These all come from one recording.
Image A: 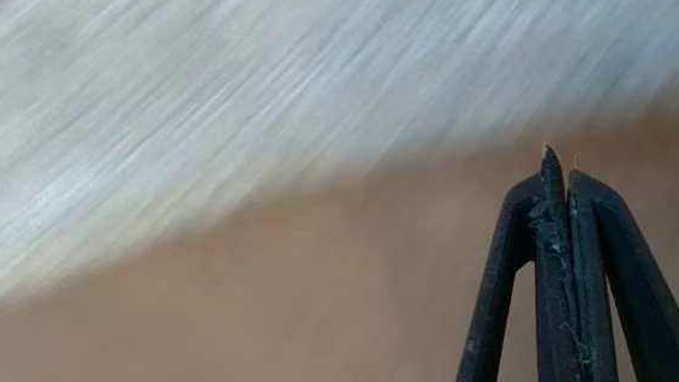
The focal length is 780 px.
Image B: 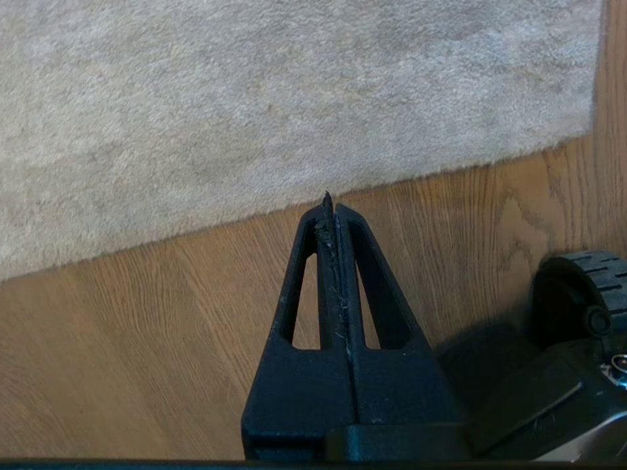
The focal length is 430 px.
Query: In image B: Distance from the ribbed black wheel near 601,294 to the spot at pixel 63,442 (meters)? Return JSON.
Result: {"answer_m": 0.725}
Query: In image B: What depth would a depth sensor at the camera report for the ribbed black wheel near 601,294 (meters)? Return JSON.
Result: {"answer_m": 0.443}
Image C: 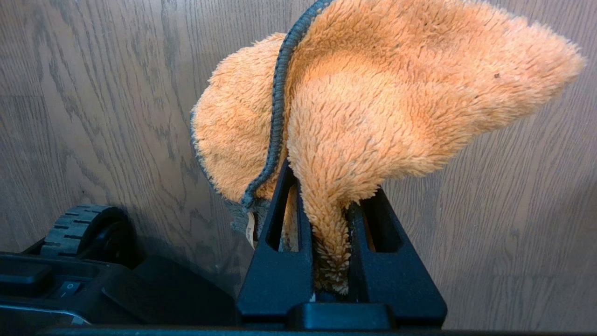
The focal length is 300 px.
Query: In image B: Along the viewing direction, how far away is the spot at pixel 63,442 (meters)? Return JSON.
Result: {"answer_m": 0.601}
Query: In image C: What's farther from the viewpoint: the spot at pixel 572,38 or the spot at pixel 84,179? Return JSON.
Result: {"answer": "spot at pixel 84,179"}
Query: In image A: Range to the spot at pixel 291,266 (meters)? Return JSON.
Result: {"answer_m": 0.306}
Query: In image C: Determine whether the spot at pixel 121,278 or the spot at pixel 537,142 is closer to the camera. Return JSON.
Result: {"answer": "spot at pixel 121,278"}
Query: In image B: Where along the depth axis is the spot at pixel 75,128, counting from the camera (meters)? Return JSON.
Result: {"answer_m": 0.411}
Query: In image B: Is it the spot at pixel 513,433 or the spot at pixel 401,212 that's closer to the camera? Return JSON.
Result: {"answer": "spot at pixel 513,433"}
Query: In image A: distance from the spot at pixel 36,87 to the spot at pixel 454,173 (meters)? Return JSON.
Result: {"answer_m": 0.125}
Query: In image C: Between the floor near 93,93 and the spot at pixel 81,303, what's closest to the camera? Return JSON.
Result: {"answer": "spot at pixel 81,303"}
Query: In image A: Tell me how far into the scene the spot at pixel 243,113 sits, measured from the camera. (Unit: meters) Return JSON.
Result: {"answer_m": 0.236}
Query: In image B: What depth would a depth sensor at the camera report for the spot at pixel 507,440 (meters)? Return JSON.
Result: {"answer_m": 0.364}
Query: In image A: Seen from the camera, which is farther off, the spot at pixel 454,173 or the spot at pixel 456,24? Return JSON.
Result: {"answer": "spot at pixel 454,173"}
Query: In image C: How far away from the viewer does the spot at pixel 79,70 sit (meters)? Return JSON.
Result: {"answer_m": 0.448}
